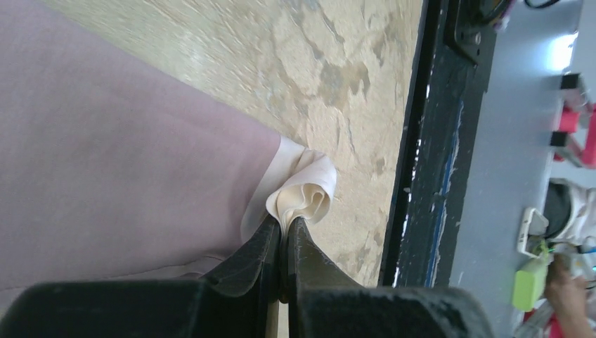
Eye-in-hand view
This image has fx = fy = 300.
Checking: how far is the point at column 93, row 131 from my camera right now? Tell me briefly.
Close to 0.102 meters.
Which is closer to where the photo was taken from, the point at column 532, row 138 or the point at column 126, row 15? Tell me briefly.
That would be the point at column 126, row 15.
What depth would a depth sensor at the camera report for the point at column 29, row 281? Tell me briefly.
About 0.096 meters from the camera.
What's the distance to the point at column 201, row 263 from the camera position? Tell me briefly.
0.138 meters.
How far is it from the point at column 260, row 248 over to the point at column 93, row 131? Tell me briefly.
0.069 meters
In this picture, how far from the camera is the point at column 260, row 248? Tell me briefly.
Approximately 0.099 meters.
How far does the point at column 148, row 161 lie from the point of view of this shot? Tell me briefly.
I'd estimate 0.116 meters.
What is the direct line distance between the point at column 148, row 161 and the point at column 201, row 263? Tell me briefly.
Around 0.052 meters, point to point.
